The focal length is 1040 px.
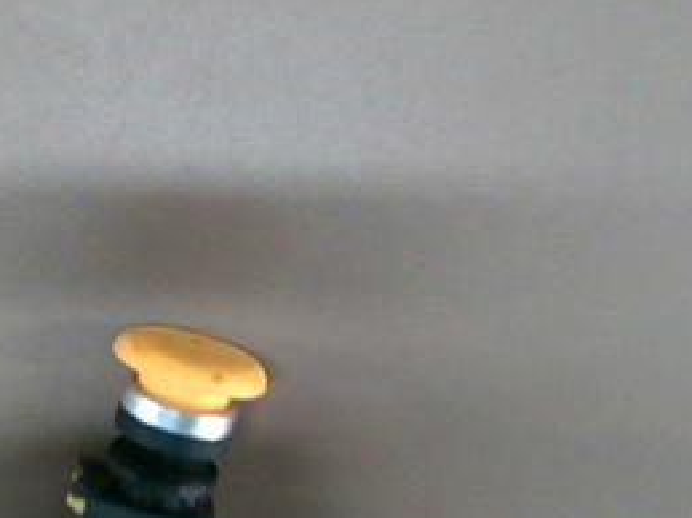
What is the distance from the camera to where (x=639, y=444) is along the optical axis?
29.7 centimetres

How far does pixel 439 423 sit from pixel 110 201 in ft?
0.350

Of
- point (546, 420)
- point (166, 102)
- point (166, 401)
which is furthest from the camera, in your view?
point (546, 420)

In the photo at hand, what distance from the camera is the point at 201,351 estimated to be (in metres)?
0.257

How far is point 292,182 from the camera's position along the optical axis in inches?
10.84

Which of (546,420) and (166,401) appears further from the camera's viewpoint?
(546,420)

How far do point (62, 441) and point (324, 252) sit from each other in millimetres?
87

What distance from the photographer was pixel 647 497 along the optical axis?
299 mm

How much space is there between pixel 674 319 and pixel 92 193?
0.160 m

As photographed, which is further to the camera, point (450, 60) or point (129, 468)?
point (450, 60)

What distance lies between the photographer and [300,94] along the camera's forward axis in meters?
0.273

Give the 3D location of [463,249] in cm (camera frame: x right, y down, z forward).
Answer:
(3.0, -0.3, 28.4)

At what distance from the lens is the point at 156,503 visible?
0.829ft

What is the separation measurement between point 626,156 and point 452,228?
5.0 centimetres

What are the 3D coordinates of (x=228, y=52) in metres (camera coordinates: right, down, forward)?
(-0.031, -0.055, 0.269)

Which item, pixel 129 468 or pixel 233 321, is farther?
pixel 233 321

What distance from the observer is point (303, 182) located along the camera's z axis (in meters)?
0.276

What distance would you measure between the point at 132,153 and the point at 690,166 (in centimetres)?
15.0

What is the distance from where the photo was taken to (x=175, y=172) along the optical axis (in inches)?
10.64

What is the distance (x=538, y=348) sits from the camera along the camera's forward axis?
29.0cm

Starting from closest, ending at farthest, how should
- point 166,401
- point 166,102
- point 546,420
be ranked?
point 166,401 < point 166,102 < point 546,420

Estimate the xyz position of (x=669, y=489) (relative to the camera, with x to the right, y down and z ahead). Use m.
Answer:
(0.087, 0.063, 0.300)
